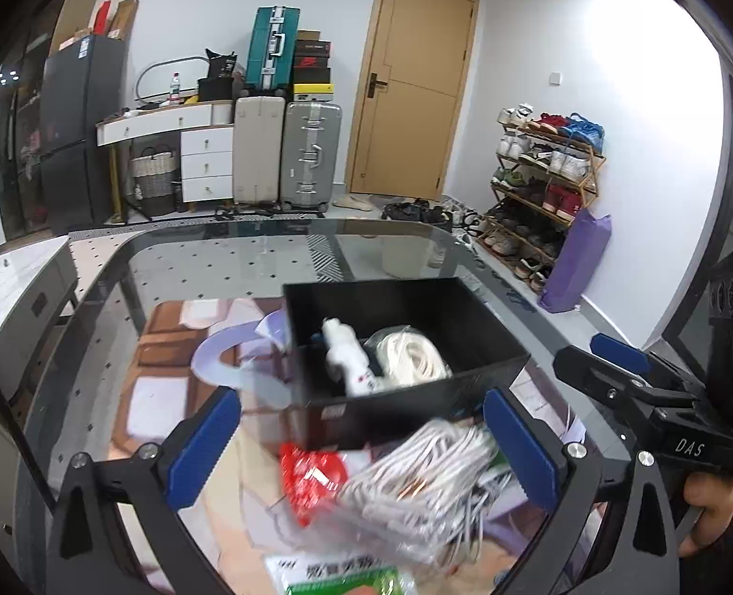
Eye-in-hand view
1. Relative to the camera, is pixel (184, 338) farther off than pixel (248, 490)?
yes
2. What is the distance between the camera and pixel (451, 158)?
approximately 2409 mm
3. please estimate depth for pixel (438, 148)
approximately 2310 mm
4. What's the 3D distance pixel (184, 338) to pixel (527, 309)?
approximately 491 mm
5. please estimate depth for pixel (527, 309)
approximately 436 mm
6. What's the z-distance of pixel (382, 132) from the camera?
approximately 2118 mm
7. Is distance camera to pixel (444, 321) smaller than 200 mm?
no
